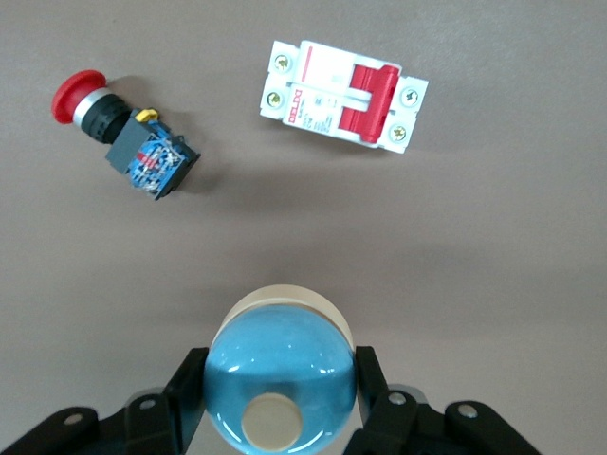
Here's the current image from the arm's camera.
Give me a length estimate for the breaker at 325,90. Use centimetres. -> Around 7.5 cm
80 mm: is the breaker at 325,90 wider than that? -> Nope
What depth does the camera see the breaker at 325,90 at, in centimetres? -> Around 15.7 cm
